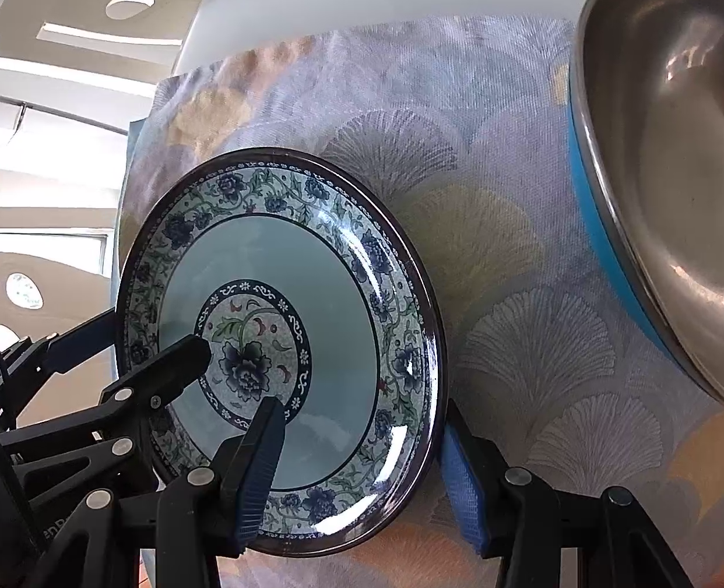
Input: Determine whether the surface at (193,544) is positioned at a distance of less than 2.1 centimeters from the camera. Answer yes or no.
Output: no
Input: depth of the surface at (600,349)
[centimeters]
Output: Roughly 10.5 centimeters.
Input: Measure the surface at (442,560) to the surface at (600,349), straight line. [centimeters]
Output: Around 10.8 centimeters, point to point.
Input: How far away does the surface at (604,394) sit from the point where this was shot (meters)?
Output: Around 0.103 meters.
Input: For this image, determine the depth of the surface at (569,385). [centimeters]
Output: It's about 10.8 centimeters away.
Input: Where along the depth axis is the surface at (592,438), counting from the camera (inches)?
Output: Roughly 4.0 inches from the viewpoint.
